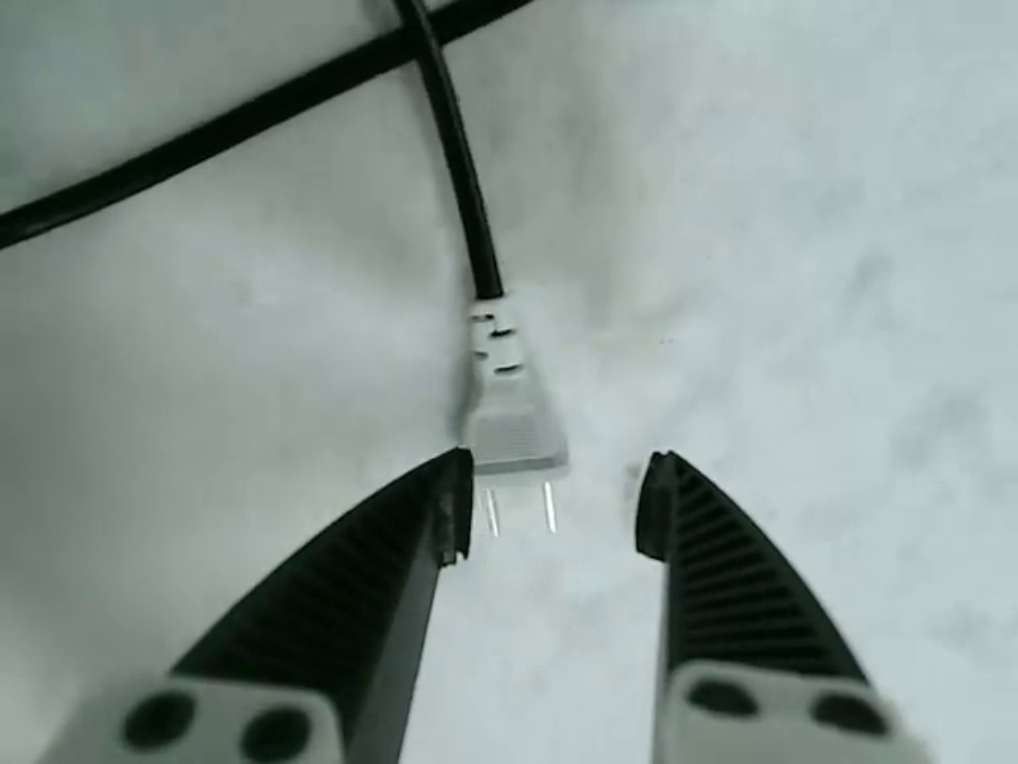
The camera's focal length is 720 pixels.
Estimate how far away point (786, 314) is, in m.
0.146
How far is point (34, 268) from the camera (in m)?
0.144
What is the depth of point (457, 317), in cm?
14.7
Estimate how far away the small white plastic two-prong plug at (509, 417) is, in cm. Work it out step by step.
Actual size ≈ 2.0 cm
Edges: (464, 429), (552, 407)
Size in the image = sqrt((552 - 464)^2 + (429 - 407)^2) = 91 px
Distance from the camera = focal length * actual size / size in the image = 720 * 2.0 / 91 = 15.8 cm
